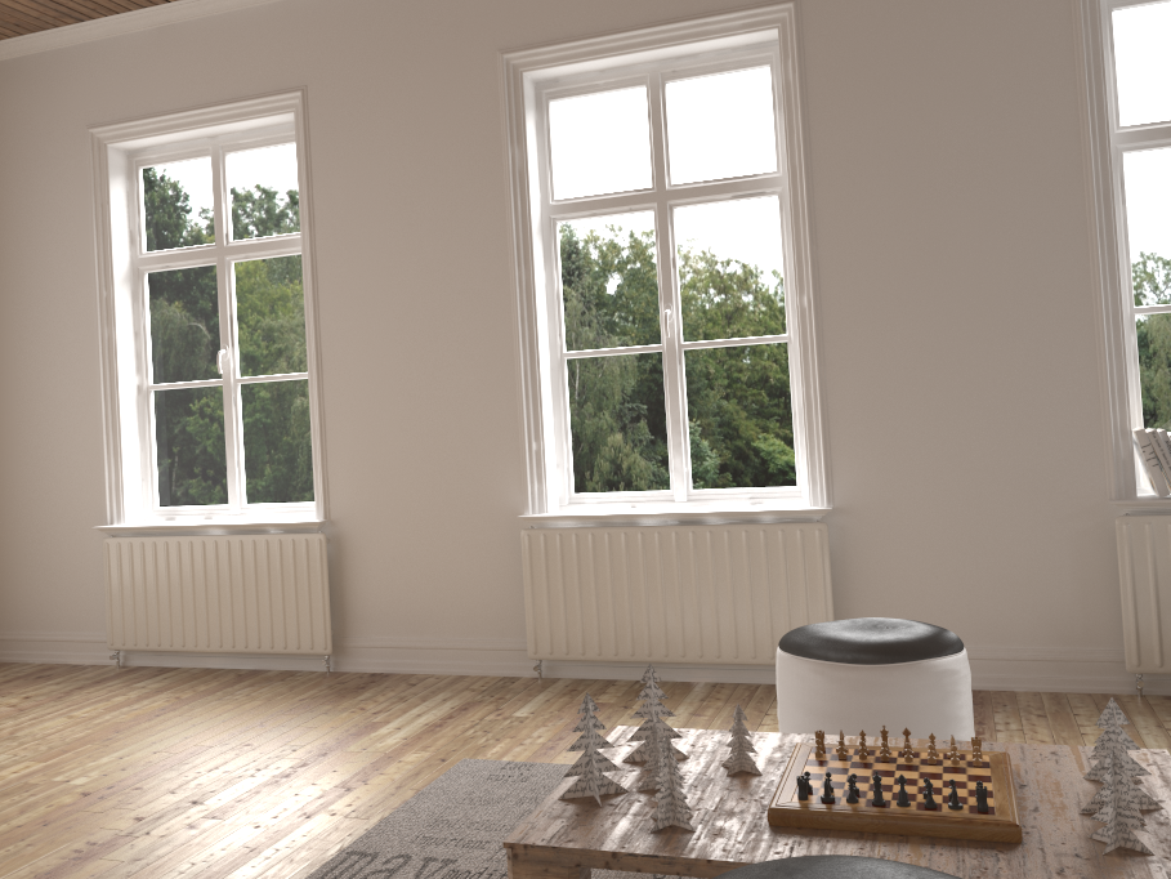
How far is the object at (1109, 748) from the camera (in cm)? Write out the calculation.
Endpoints: (1086, 773), (1148, 773)
True size ~ 12.1 cm
Size in the image = 1148 - 1086 = 62 px
Focal length ~ 1140 px
Distance from the camera = focal length * true size / size in the image = 1140 * 12.1 / 62 = 222.5 cm
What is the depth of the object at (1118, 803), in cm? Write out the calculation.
Endpoints: (1116, 762), (1127, 848)
True size ~ 14.5 cm
Size in the image = sqrt((1127 - 1116)**2 + (848 - 762)**2) = 87 px
Distance from the camera = focal length * true size / size in the image = 1140 * 14.5 / 87 = 190.0 cm
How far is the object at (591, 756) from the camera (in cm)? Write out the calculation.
Endpoints: (586, 693), (572, 798)
True size ~ 21.4 cm
Size in the image = sqrt((586 - 572)**2 + (798 - 693)**2) = 106 px
Distance from the camera = focal length * true size / size in the image = 1140 * 21.4 / 106 = 230.2 cm
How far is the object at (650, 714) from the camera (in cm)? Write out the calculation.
Endpoints: (653, 666), (633, 763)
True size ~ 21.9 cm
Size in the image = sqrt((653 - 633)**2 + (763 - 666)**2) = 99 px
Distance from the camera = focal length * true size / size in the image = 1140 * 21.9 / 99 = 252.2 cm
